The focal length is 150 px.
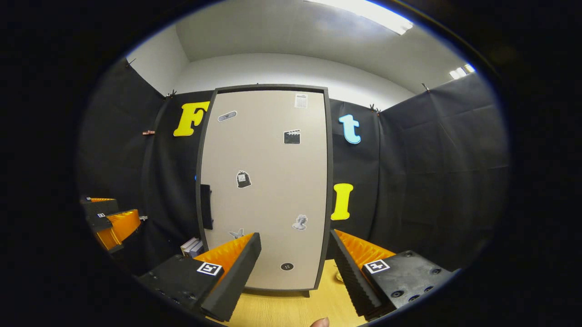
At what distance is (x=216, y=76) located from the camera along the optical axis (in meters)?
0.908

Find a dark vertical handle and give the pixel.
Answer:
[205, 206]

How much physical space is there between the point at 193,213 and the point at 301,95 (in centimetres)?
79.3

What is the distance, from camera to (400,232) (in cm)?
59.5

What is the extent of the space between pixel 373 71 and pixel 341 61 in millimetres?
446

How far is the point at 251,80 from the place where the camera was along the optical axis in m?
1.038

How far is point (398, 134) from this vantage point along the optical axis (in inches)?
28.81

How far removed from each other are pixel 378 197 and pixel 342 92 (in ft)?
3.559

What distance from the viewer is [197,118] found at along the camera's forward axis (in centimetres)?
64.8

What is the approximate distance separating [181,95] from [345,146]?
1084 mm

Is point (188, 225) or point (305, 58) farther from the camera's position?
point (305, 58)

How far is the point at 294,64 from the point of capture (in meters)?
1.091

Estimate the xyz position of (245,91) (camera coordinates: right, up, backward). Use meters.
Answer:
(-0.118, 0.218, -0.312)

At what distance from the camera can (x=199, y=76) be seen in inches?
32.92

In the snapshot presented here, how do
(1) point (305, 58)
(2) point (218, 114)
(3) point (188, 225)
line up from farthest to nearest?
(1) point (305, 58), (3) point (188, 225), (2) point (218, 114)

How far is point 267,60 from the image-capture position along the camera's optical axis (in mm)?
1053

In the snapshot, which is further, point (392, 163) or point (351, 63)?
point (351, 63)

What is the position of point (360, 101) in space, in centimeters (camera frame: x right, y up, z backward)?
(66.6, 71.5, -116.9)
